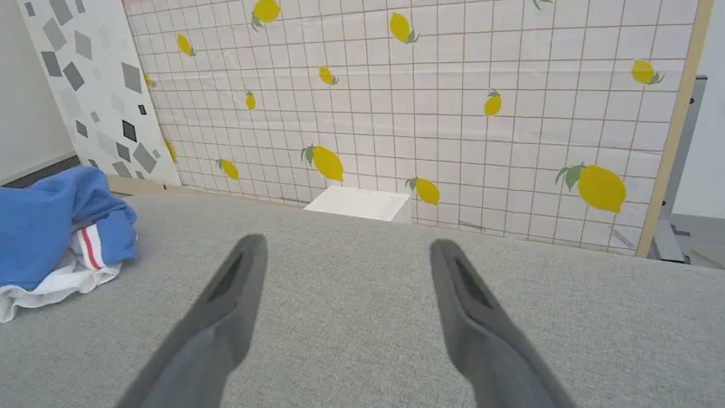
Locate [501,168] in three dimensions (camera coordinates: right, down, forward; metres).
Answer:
(0.276, -0.070, 0.849)

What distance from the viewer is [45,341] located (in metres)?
0.301

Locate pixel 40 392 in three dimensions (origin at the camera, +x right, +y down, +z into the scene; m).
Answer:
(-0.217, 0.127, 0.258)

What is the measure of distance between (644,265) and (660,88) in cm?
47.9

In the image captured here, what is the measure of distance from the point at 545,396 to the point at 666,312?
0.283 meters

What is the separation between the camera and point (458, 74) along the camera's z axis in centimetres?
80.1

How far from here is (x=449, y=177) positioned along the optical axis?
35.67 inches

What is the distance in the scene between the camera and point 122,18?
42.46 inches

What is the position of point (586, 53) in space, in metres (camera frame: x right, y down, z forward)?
(0.367, -0.246, 0.703)

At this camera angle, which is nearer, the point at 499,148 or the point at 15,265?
the point at 15,265

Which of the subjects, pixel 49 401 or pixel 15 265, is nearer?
pixel 49 401

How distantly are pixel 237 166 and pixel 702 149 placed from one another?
3.509ft

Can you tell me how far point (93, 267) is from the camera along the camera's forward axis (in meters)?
0.364

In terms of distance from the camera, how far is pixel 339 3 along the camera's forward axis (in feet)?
2.730

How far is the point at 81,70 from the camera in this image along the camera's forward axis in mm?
1248

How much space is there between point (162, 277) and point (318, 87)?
2.181 ft

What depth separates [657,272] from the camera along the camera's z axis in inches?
13.09

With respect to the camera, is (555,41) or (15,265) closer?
(15,265)

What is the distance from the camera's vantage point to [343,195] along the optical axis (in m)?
1.001

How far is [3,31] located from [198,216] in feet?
5.691

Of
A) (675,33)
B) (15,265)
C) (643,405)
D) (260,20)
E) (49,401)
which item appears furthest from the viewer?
(260,20)

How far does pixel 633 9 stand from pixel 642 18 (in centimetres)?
2.0

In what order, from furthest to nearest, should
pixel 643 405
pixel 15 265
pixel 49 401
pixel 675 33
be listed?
1. pixel 675 33
2. pixel 15 265
3. pixel 49 401
4. pixel 643 405
